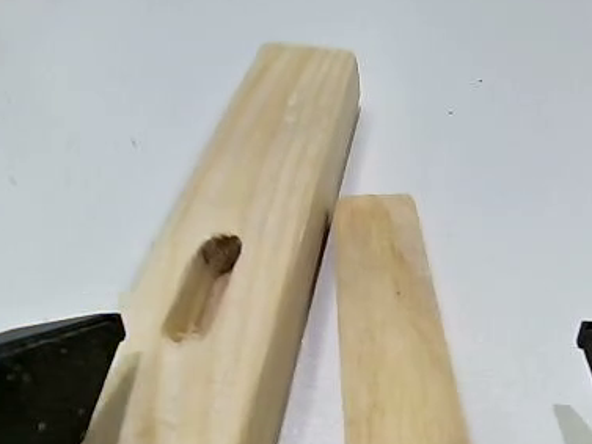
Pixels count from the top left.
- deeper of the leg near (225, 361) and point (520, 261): point (520, 261)
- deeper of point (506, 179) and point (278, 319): point (506, 179)
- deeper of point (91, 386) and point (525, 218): point (525, 218)
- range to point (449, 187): 153 millimetres
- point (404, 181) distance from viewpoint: 158 millimetres
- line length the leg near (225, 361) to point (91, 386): 24 millimetres
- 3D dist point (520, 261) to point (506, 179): 35 millimetres
